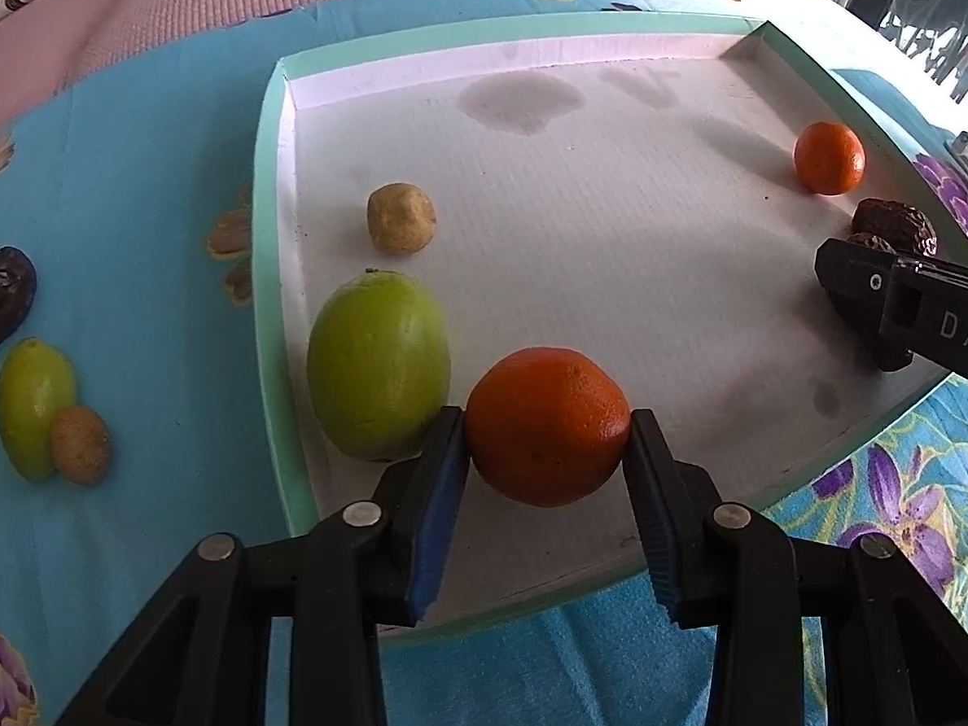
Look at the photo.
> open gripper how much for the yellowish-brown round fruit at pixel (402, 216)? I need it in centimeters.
Approximately 2.3 centimetres
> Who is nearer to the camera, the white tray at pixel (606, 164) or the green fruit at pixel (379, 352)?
The green fruit
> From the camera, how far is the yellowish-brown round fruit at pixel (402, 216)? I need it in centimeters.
Approximately 15.6 centimetres
